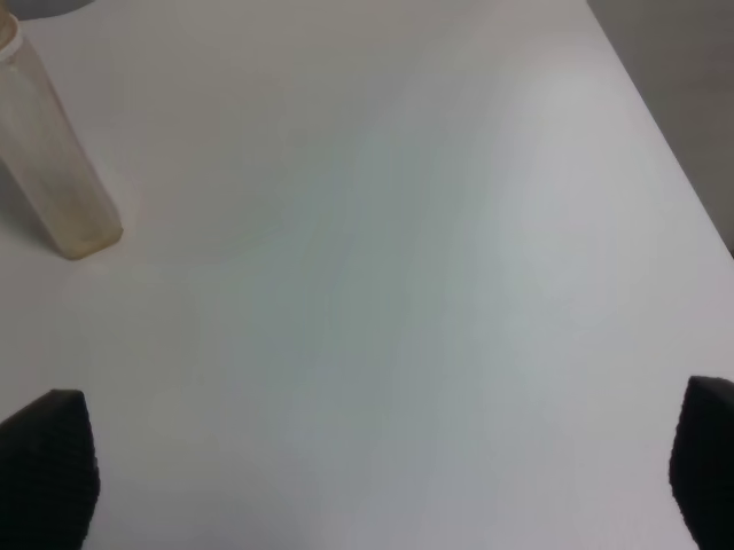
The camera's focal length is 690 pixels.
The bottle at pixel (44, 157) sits 0.441 m from the camera.
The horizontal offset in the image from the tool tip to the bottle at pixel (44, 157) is 0.206 m to the left.
